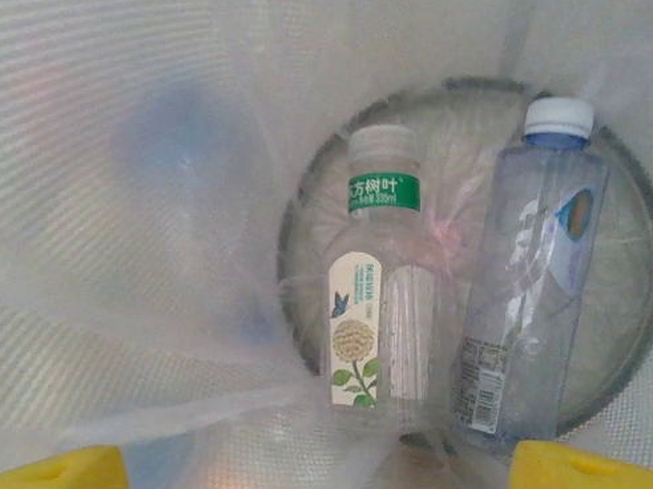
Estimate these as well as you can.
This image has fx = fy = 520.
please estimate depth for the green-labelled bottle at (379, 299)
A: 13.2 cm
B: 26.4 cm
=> B
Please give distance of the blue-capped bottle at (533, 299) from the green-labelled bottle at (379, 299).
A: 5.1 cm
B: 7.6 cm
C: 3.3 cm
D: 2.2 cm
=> B
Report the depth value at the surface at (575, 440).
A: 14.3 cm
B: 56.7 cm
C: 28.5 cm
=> C
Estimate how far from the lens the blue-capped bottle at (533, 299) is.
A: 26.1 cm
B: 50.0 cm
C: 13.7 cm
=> A
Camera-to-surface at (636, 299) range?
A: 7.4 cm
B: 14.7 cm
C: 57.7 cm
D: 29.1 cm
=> D
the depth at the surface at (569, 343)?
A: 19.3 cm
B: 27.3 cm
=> B
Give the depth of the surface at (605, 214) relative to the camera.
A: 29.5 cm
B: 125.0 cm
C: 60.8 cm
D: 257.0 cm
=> A
